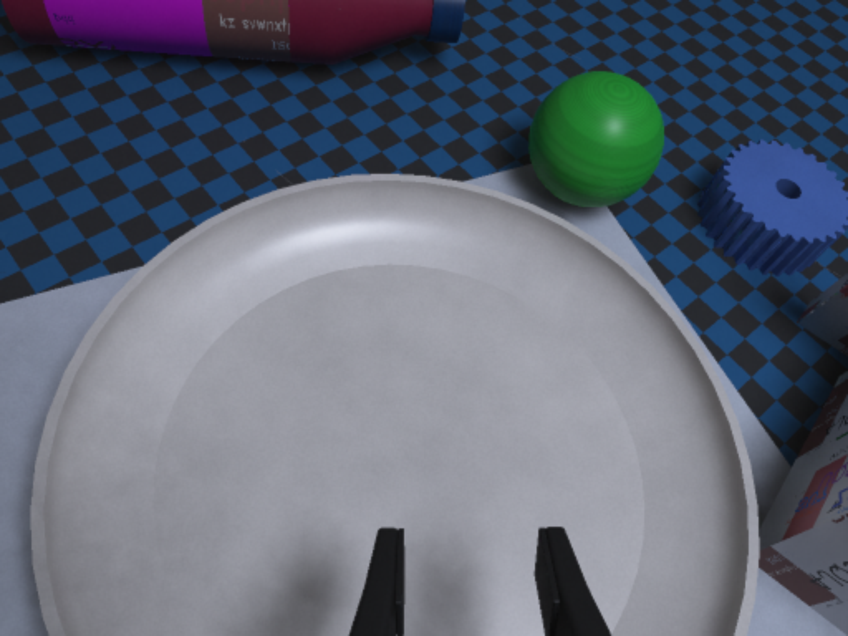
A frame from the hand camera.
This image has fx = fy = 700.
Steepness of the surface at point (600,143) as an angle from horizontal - 50°
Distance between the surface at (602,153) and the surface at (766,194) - 0.076 m
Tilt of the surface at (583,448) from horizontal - 0°
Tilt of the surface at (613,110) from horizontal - 21°
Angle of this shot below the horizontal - 58°
